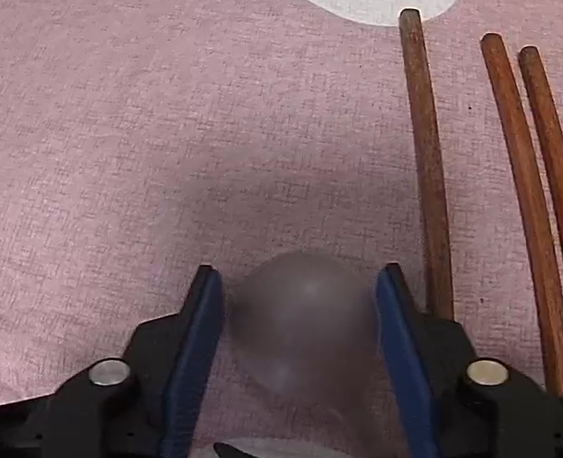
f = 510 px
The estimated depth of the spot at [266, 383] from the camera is 12.1 cm.
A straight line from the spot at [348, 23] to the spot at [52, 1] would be 11.6 cm long.
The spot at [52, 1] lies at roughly 17.1 cm from the camera.
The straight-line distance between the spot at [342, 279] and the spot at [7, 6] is 17.0 cm.
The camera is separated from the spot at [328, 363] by 11.6 cm.
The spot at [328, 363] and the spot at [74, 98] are 11.5 cm apart.
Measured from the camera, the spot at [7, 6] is 17.2 cm away.
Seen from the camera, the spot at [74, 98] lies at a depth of 15.4 cm.
